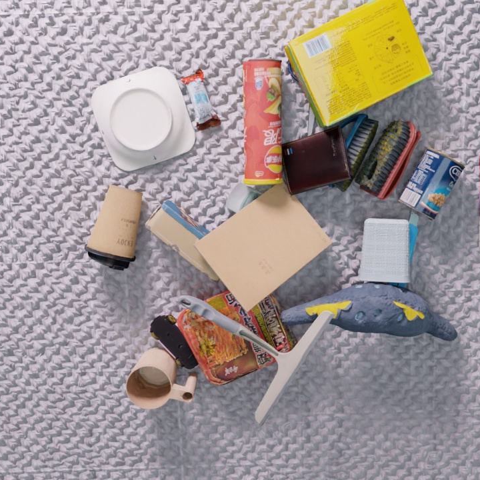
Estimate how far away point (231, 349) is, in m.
1.103
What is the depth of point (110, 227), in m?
1.058
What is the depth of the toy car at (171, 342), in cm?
116.9
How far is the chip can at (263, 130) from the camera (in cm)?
107.9
